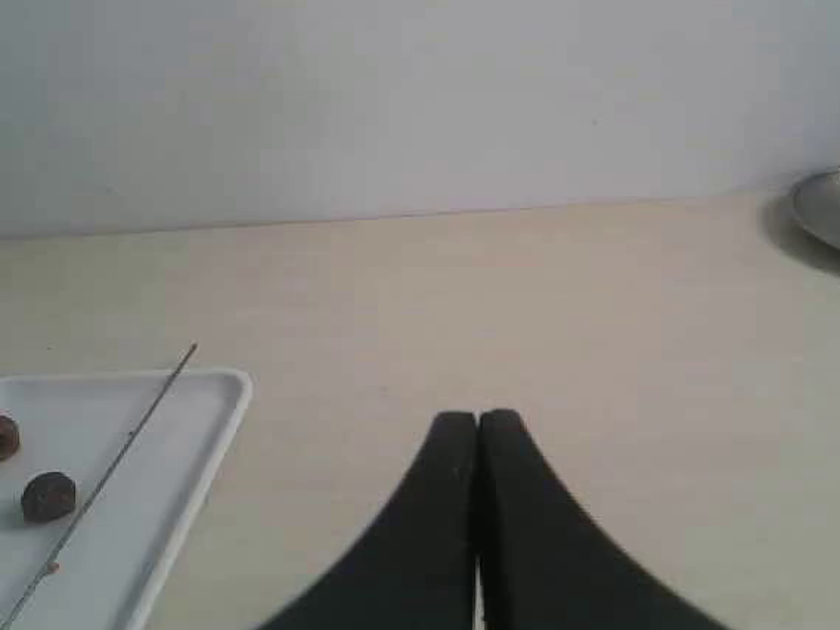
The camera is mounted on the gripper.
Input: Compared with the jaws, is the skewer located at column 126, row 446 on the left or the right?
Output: Left.
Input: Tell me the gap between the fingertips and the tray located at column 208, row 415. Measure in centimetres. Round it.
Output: About 36 cm.
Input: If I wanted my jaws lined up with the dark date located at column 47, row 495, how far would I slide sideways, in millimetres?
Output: 208 mm left.
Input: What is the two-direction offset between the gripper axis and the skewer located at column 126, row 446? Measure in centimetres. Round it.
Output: 19 cm left / 17 cm down.
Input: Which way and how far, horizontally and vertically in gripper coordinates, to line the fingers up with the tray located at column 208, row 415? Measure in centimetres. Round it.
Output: 15 cm left / 16 cm down.
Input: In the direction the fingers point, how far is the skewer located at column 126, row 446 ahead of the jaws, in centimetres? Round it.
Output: About 25 cm.
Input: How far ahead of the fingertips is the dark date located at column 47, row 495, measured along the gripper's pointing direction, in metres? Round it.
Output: About 0.20 m.
